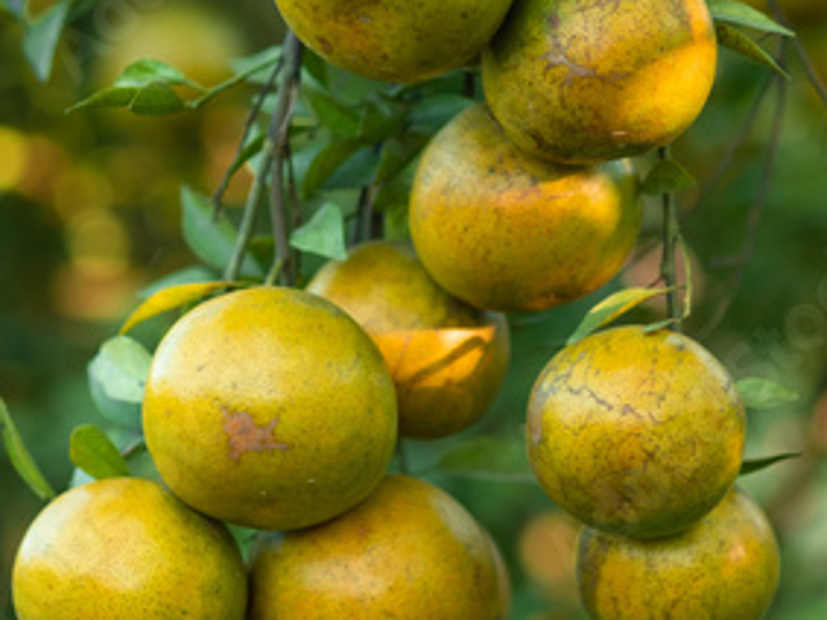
### Give me the range from the camera to the thin twig near 270,156. Report lengths in centimeters. Number only.
65.4

